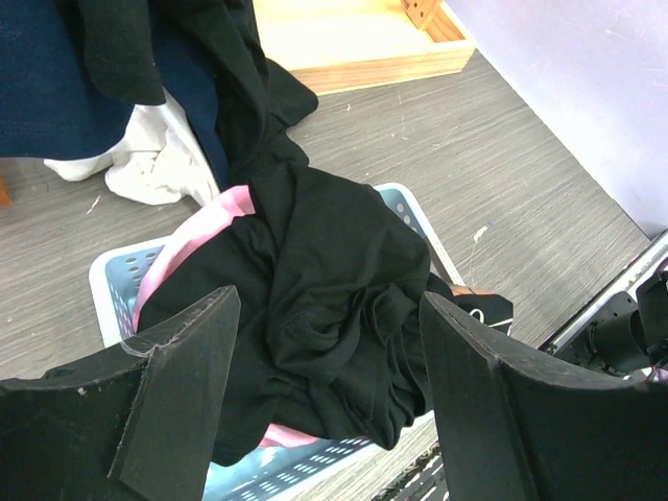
**Which object has the greater depth, the spot at (221,154) or the spot at (577,288)?**
the spot at (577,288)

**Figure out whether the spot at (28,281) or the spot at (565,211) is nearer the camera.**
the spot at (28,281)

**I'm trying to figure out if the spot at (367,37) or the spot at (350,387) is closer to the camera. Which?**
the spot at (350,387)

**Report the depth value at the spot at (271,309).**
28.0cm

**Checking: how far is the spot at (367,37) from the spot at (271,309)?**
53.6cm

